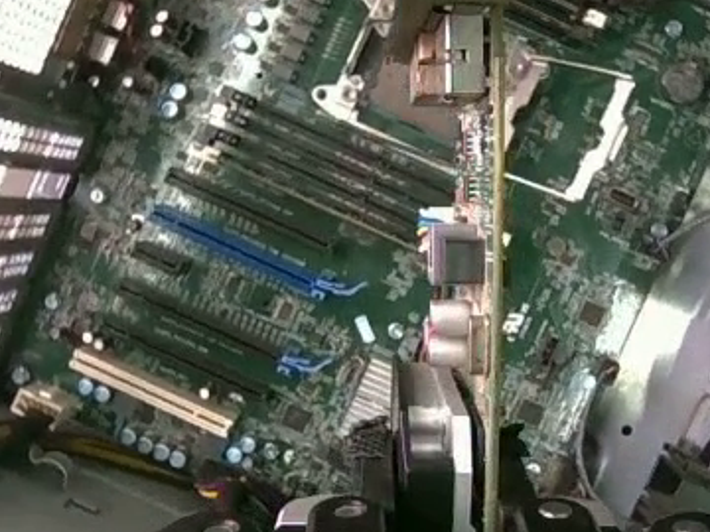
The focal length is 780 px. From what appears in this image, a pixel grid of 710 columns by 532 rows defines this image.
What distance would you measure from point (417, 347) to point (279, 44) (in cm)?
16.6

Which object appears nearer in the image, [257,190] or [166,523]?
[166,523]

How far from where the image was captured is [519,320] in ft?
1.274

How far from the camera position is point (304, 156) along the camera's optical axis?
0.387 metres

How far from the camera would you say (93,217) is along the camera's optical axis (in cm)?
40.0

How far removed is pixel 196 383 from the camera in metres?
0.401

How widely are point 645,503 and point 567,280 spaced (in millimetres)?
109

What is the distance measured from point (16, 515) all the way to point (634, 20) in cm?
35.8

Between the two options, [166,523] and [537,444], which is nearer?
[166,523]

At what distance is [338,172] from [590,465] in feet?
0.657

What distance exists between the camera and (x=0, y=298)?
1.236 ft

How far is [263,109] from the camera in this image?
387 mm

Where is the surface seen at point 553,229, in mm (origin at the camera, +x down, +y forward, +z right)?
(-18, 384, 99)

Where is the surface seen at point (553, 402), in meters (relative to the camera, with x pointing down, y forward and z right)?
(0.069, 0.390, 0.100)

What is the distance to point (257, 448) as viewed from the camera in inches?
15.80

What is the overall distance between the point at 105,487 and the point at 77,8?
8.80 inches

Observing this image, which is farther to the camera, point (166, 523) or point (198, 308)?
point (198, 308)

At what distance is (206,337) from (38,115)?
0.133 metres

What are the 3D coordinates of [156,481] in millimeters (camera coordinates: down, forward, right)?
(107, 398, -98)

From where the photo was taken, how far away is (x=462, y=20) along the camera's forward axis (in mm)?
126

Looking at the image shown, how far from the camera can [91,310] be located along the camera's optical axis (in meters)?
0.403
